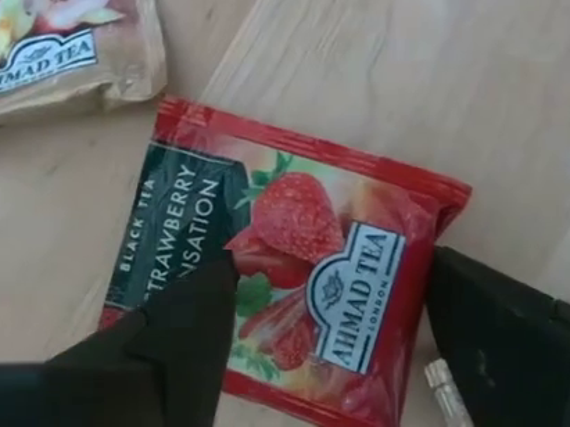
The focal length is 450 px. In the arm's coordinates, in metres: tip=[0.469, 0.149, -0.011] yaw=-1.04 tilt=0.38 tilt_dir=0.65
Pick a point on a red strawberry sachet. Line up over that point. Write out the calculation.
Red strawberry sachet: pixel (296, 276)
Going straight down, the gripper lands at: (326, 260)
Offset right in the picture ~ -0.007 m
Offset up in the picture ~ 0.000 m
Picture right, in the arm's axes = (cos(yaw), sin(yaw)) = (cos(-1.04), sin(-1.04)) = (0.506, -0.862)
Picture up, in the arm's axes = (-sin(yaw), cos(yaw)) = (0.862, 0.506)
Move = offset right * picture right + offset up * picture up = -0.007 * (0.506, -0.862) + 0.000 * (0.862, 0.506) = (-0.004, 0.006) m
Target = tip + move = (0.469, 0.149) + (-0.004, 0.006) = (0.465, 0.155) m
Distance to move = sqrt((-0.004)**2 + 0.006**2) = 0.007 m
Lined up to begin with (within 0.02 m)? 0.007 < 0.02, so yes
